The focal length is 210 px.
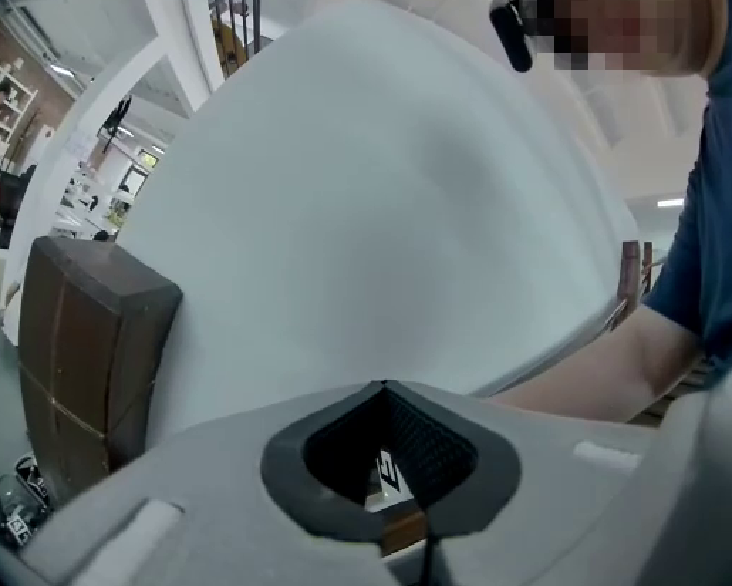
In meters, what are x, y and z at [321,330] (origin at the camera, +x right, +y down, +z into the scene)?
(-0.071, 0.061, 0.344)

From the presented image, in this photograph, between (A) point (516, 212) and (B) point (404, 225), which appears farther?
(A) point (516, 212)

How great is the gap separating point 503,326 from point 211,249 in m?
0.64

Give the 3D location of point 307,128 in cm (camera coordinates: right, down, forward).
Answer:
(-10.1, -26.3, 29.0)

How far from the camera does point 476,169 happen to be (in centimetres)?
41.8

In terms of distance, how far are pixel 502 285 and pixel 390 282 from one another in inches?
12.55

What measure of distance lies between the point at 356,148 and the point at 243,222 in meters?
0.22

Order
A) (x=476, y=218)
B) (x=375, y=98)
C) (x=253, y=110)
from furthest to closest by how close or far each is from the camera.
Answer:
(x=476, y=218) > (x=375, y=98) > (x=253, y=110)

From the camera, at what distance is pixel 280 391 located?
32.9 cm

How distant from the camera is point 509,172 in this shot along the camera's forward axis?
0.46 metres

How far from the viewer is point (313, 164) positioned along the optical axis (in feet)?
1.00

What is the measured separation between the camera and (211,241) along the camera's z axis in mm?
267

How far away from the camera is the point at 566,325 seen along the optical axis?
644mm

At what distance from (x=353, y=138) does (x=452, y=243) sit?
0.918 feet

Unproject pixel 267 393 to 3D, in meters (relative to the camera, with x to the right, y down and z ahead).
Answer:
(-0.159, 0.161, 0.321)

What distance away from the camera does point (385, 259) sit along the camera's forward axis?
0.37m

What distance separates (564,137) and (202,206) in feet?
4.17

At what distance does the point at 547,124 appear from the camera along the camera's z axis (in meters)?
0.52

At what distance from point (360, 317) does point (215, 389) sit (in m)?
0.26

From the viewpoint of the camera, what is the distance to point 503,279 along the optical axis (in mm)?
479

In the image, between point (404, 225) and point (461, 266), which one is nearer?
point (404, 225)

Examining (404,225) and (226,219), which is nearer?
(226,219)

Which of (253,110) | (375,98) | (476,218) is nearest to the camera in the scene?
(253,110)
